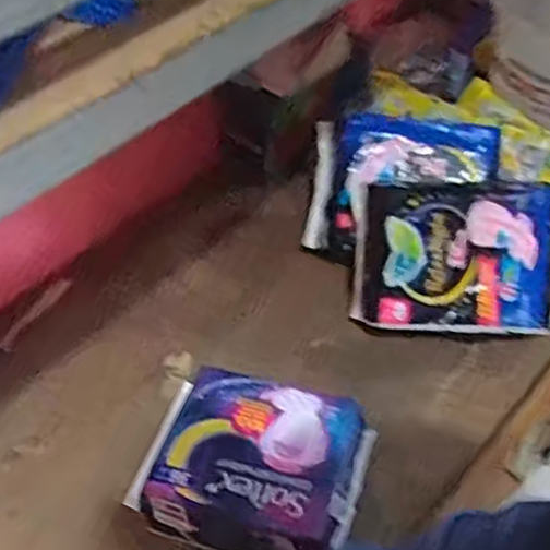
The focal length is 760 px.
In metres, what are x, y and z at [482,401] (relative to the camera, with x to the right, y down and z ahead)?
(0.225, 0.136, 0.814)

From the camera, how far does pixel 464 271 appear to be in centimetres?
77.9

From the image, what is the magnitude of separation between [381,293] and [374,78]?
1.064 feet

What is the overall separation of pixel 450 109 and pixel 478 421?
39.4cm

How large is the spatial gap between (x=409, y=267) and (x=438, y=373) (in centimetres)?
11.8

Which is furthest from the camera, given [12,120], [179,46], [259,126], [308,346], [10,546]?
[259,126]

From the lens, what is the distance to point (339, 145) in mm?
874

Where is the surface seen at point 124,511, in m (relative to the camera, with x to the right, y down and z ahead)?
(-0.129, 0.204, 0.645)

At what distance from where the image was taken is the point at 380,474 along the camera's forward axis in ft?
2.297

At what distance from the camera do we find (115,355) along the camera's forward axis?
80.0 centimetres

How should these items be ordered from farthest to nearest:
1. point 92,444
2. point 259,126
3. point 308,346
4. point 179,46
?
point 259,126 > point 308,346 > point 92,444 > point 179,46

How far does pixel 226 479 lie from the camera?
2.042ft

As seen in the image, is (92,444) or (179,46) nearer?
(179,46)

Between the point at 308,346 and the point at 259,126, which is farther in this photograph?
the point at 259,126

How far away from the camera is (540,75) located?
89.6 centimetres

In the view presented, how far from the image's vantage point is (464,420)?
2.583 ft

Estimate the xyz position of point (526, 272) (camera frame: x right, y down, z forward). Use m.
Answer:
(0.255, -0.002, 0.776)

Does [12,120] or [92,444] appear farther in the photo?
[92,444]

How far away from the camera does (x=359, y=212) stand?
30.85 inches

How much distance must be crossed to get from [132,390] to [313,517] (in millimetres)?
265

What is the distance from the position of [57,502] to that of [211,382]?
0.177 meters

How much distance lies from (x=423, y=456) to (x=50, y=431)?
368mm

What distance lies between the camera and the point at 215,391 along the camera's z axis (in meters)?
0.687
